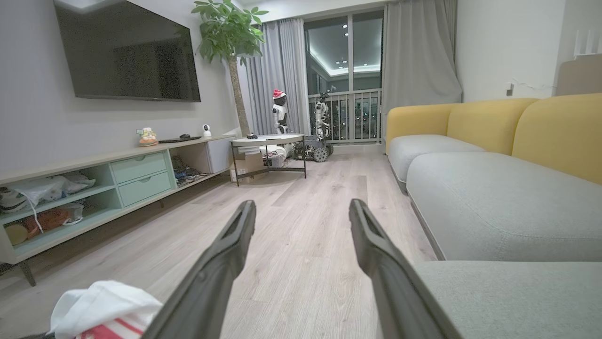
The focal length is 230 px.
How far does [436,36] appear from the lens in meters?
3.209

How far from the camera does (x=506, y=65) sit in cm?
206.4

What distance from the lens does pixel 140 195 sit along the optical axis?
1.613 meters

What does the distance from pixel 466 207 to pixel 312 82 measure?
3.811 metres

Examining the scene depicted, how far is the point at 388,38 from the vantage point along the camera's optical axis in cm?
344.9

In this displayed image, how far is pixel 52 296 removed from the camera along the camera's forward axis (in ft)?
3.212

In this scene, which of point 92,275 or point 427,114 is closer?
point 92,275

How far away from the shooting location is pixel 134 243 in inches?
55.88

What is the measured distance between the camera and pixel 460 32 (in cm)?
306.2

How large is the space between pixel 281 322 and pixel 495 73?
2.881m

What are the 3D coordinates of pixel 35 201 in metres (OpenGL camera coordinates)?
(-1.338, -0.164, -1.133)

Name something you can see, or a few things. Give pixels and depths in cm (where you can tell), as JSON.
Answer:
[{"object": "low cabinet", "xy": [117, 174], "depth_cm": 145.8}, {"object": "lifted clothing", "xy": [103, 308]}, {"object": "small table", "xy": [268, 141], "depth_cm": 236.5}]

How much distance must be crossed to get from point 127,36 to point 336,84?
3.077 metres

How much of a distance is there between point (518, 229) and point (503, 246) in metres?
0.058

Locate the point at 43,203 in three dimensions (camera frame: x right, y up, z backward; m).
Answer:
(-1.356, -0.180, -1.185)

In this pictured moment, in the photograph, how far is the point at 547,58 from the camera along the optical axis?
5.151 ft

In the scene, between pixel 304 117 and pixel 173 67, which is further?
pixel 304 117

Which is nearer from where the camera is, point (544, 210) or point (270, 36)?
point (544, 210)
